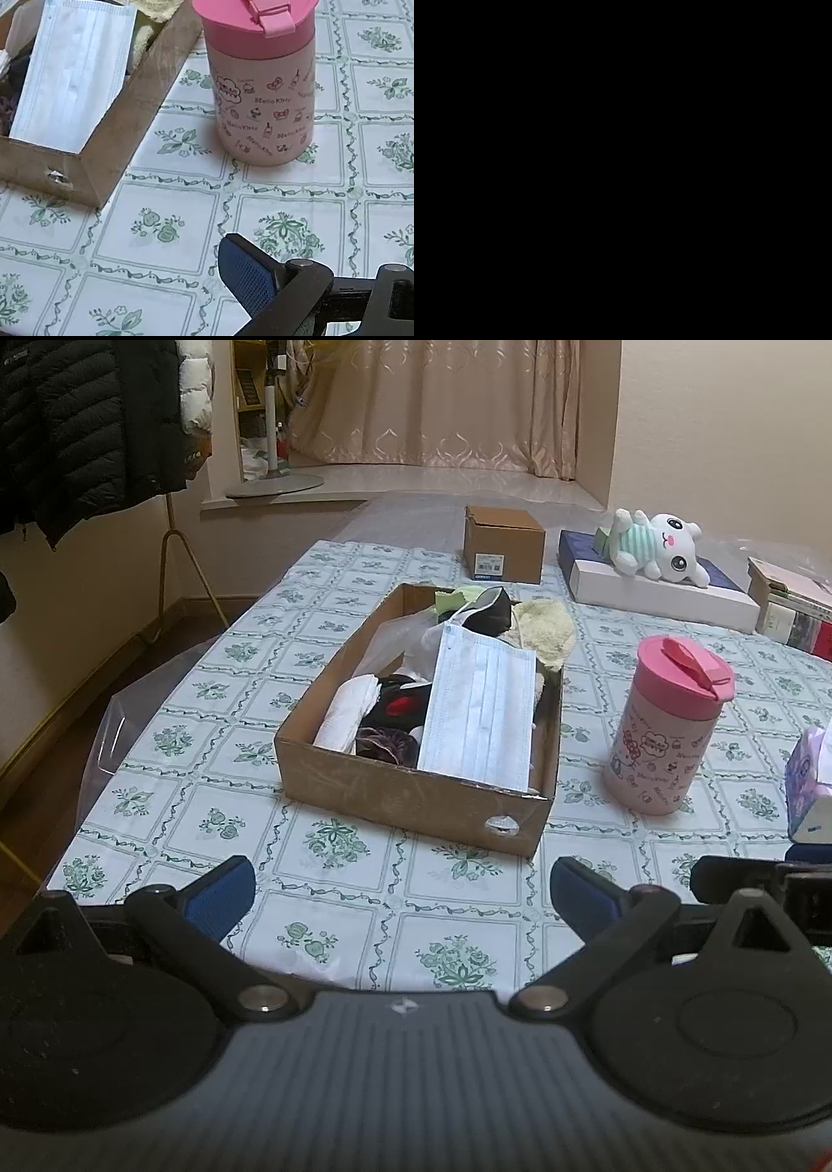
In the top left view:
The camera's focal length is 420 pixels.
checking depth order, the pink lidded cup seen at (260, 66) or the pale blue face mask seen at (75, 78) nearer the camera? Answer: The pink lidded cup.
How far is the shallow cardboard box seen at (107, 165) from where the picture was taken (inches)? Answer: 13.2 in.
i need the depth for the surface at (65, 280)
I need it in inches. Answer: 11.9 in.
